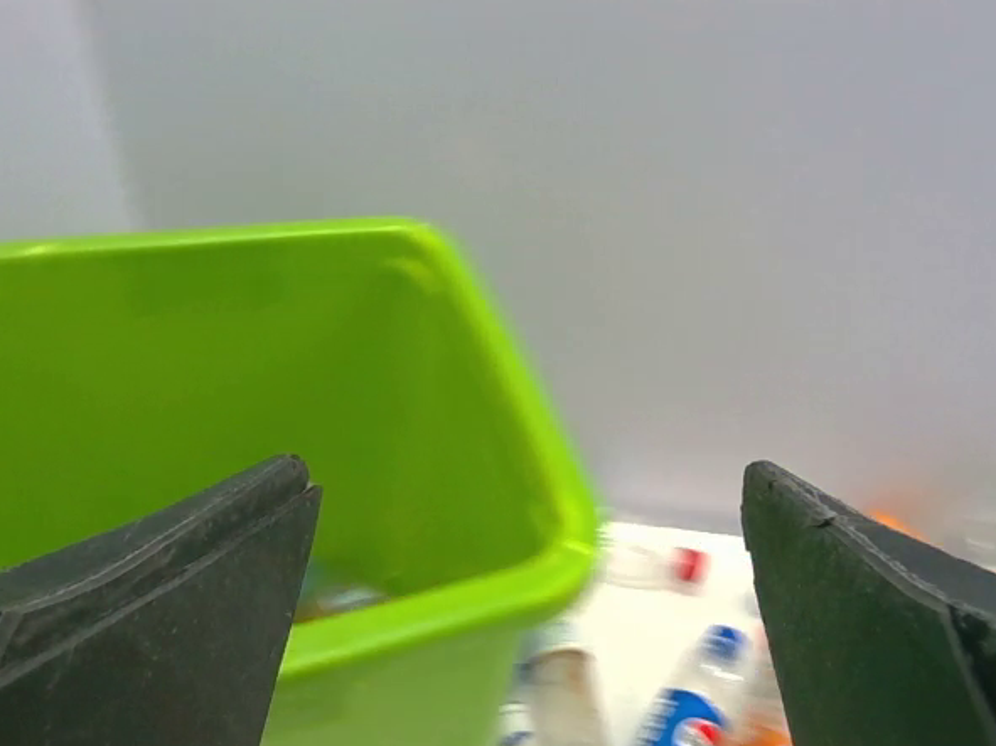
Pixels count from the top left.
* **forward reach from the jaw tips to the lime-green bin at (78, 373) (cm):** 20
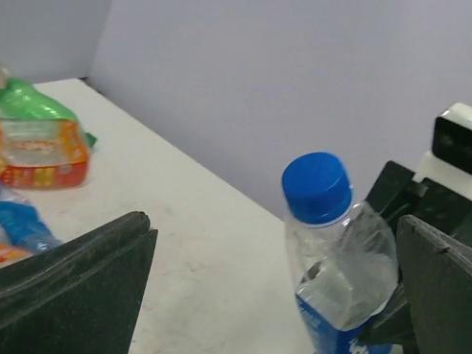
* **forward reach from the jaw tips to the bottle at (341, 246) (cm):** 2
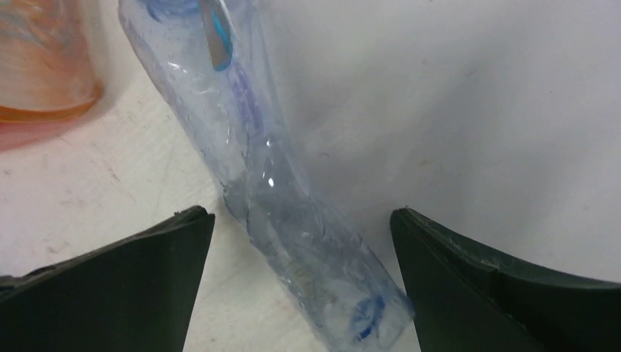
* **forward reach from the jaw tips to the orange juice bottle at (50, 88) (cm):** 6
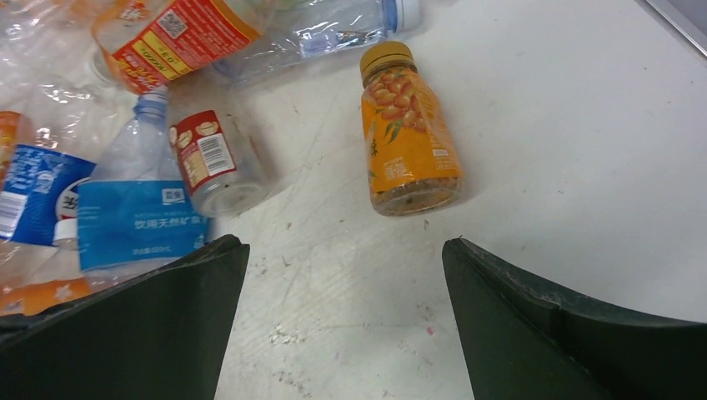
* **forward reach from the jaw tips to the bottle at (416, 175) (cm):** 6
